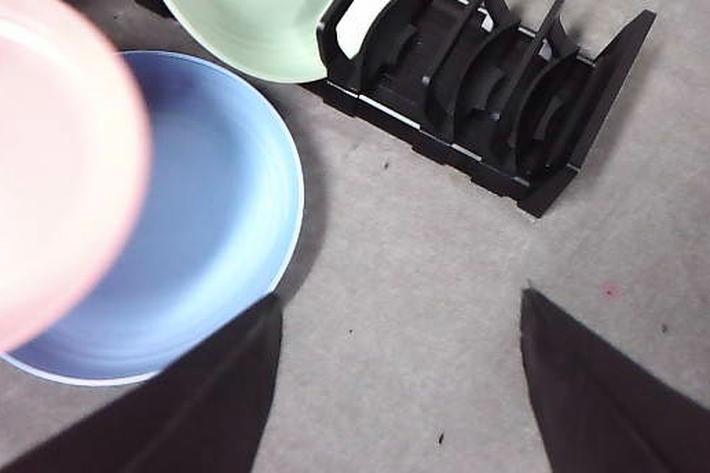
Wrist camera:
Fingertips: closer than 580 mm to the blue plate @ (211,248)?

Yes.

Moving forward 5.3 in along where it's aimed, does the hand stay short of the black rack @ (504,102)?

Yes.

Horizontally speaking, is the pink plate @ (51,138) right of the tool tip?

No.

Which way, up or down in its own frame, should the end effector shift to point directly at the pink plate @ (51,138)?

In the end effector's frame, the vertical direction toward the pink plate @ (51,138) is down.

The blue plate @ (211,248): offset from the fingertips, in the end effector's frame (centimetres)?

Move the gripper 11 cm left, 11 cm down and 22 cm forward.

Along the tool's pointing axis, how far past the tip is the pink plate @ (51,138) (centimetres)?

Around 21 cm to go.

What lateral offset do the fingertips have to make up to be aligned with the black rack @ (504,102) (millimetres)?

About 56 mm right.

